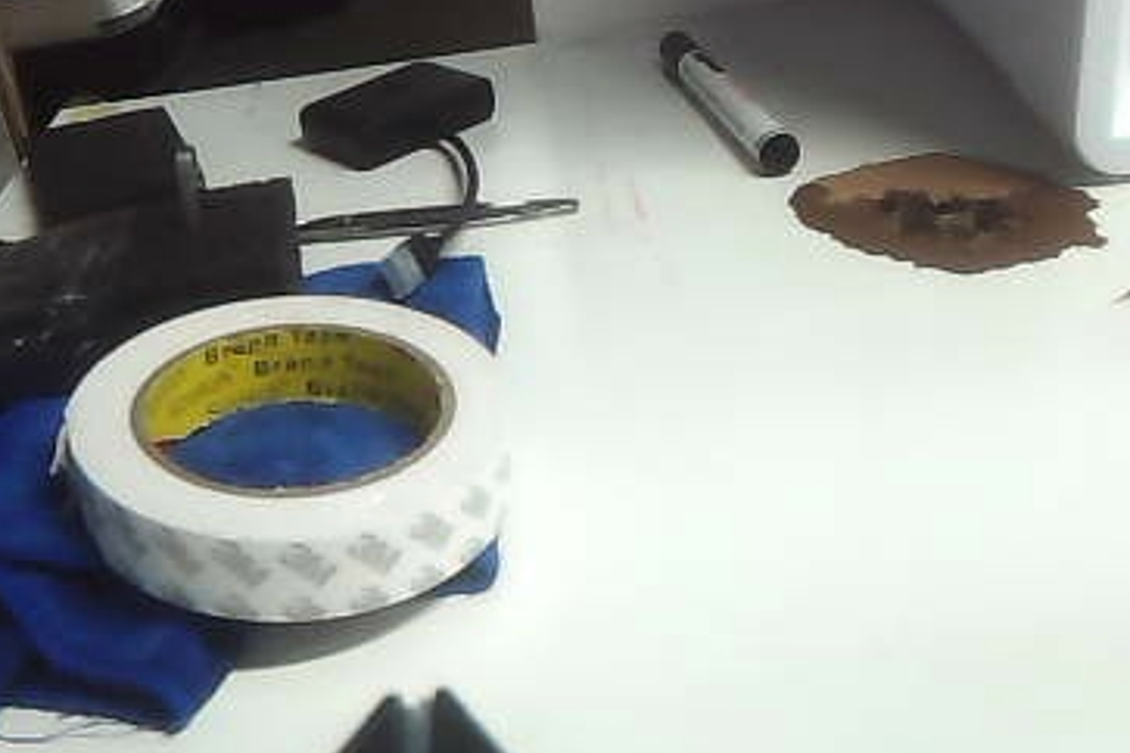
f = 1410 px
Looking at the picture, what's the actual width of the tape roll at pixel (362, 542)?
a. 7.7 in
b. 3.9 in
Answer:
b
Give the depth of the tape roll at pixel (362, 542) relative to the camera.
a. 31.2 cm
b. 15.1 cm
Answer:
a
